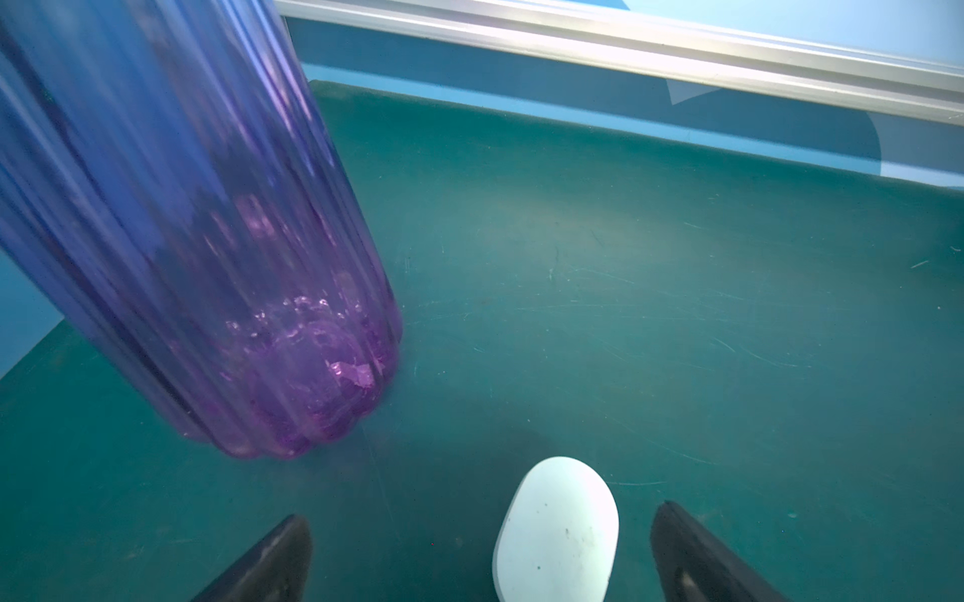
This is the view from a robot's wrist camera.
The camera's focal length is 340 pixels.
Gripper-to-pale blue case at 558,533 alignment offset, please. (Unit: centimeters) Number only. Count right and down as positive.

[+3.1, +3.3]

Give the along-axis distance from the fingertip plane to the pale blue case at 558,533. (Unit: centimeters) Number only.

1.8

